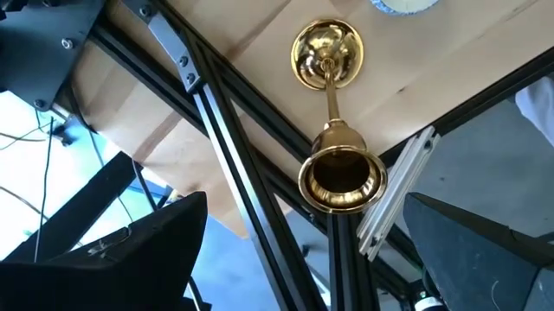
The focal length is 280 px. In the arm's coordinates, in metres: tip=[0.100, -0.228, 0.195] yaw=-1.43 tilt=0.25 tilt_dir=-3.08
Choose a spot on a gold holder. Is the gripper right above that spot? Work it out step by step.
Gold holder: at (343, 172)
Spot straight below the gripper: (303, 196)
Gap right in the picture ≈ 0.017 m
Gap up in the picture ≈ 0.005 m
Picture right, in the arm's axes = (cos(yaw), sin(yaw)) = (cos(-1.43), sin(-1.43)) = (0.140, -0.990)
Picture up, in the arm's axes = (-sin(yaw), cos(yaw)) = (0.990, 0.140)
Move = gap right × picture right + gap up × picture up = 0.017 × (0.140, -0.990) + 0.005 × (0.990, 0.140) = (0.007, -0.016) m
Goal = tip + move = (0.100, -0.228) + (0.007, -0.016) = (0.107, -0.244) m
Length of the move = √(0.007² + (-0.016)²) = 0.017 m
Lined up (within 0.02 m)? 0.017 < 0.02, so yes
